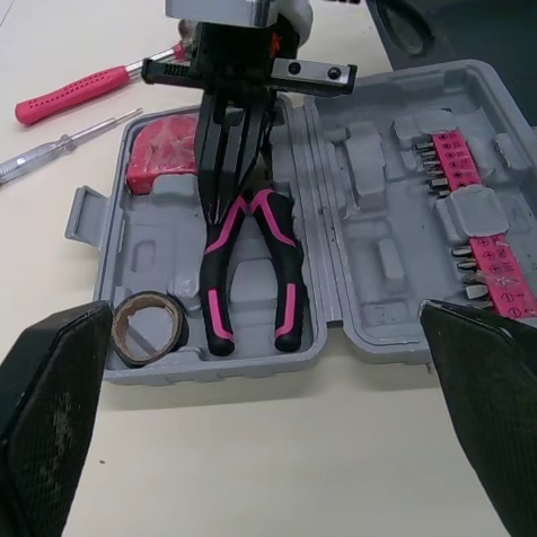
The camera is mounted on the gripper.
### Please report the distance between the lens and the pink bit strip.
21.5 cm

### The pink bit strip — how wide is it in reality?
1.7 cm

### How far does the camera sit from the red tape measure?
28.3 cm

